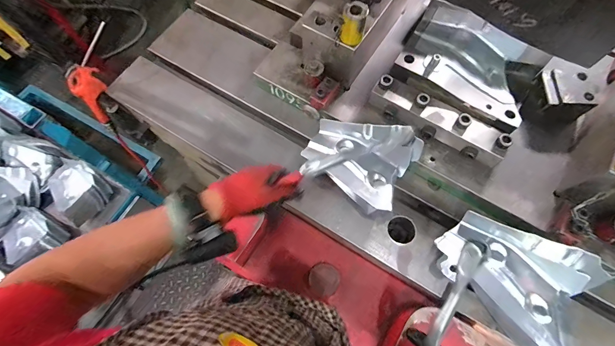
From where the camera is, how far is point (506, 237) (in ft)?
1.615

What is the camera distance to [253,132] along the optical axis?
672mm

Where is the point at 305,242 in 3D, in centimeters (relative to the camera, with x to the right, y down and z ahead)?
(-0.4, 13.6, 61.1)

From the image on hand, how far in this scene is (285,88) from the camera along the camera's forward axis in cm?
64.3

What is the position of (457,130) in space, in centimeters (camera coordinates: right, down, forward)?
(26.6, -7.5, 54.9)

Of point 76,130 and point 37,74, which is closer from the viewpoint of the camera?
point 76,130

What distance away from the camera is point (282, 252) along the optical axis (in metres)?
0.606

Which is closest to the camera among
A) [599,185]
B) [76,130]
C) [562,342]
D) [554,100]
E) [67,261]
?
[67,261]

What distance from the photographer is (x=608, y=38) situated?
0.345 m

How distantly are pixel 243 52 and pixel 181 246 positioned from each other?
1.556ft

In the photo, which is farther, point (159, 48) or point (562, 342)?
point (159, 48)

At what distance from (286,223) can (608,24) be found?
1.737 feet

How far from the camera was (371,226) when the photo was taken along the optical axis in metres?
0.574

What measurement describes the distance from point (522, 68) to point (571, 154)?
0.649 feet

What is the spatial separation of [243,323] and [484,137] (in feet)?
1.611

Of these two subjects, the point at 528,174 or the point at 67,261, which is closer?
the point at 67,261

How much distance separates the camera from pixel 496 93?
22.01 inches

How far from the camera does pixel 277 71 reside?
2.165 ft

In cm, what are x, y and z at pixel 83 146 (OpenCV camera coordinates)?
(-64.1, -7.7, 89.4)

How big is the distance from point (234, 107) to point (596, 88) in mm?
712

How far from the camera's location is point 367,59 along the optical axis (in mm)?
646

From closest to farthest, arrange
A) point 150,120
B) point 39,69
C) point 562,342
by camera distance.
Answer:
point 562,342, point 150,120, point 39,69

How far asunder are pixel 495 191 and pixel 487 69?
0.744 feet
